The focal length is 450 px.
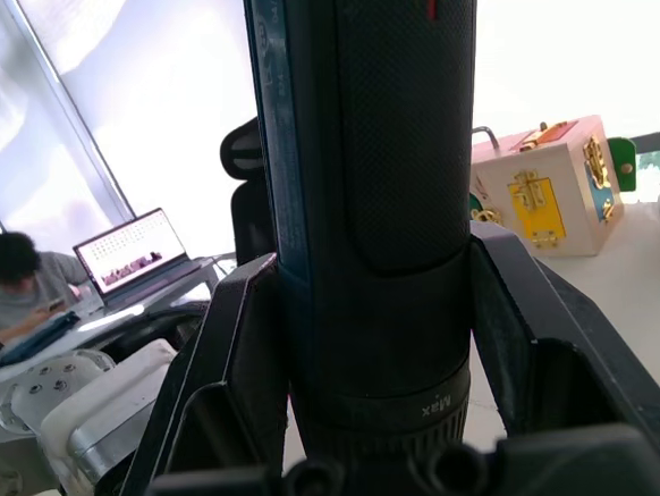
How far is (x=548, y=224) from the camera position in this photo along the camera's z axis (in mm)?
589

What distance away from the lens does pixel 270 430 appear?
0.073 meters

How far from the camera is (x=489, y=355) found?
0.077m

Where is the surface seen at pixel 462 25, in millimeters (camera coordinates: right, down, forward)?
(19, -32, 62)

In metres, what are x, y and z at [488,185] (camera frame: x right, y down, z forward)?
(0.225, -0.089, 0.629)

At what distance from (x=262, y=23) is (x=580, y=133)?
58.6 cm

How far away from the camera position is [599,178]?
1.846 feet

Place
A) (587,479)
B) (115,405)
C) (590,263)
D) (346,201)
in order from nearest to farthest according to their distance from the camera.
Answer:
(587,479) → (346,201) → (115,405) → (590,263)

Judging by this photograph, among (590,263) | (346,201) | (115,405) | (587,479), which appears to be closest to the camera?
(587,479)

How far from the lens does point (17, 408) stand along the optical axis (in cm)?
20.9

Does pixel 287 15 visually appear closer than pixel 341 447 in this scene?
Yes

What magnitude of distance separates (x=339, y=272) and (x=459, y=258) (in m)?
0.022

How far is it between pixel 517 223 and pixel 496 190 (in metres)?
0.055

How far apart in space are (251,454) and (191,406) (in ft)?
0.044

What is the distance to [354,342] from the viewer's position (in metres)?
0.076

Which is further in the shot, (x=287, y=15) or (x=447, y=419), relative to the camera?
(x=447, y=419)

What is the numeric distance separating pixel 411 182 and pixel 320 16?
0.086 feet

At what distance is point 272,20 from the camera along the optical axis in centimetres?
6.0

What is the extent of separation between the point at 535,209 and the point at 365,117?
1.964 ft

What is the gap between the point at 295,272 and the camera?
7.6cm

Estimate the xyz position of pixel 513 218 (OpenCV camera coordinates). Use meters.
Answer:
(0.258, -0.042, 0.621)

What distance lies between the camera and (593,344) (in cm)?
6.0
